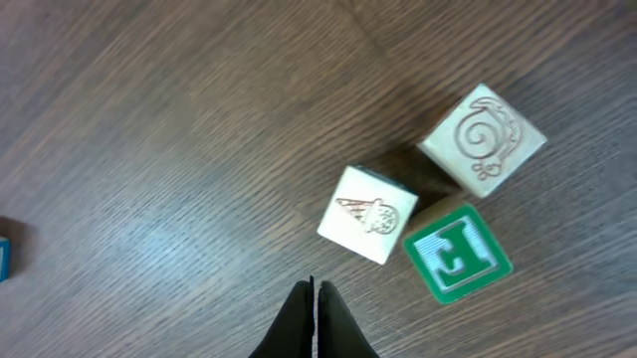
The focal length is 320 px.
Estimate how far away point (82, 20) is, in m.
0.184
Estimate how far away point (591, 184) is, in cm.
13.4
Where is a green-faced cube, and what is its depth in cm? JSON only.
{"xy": [454, 250], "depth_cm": 11.9}
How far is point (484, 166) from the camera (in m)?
0.115
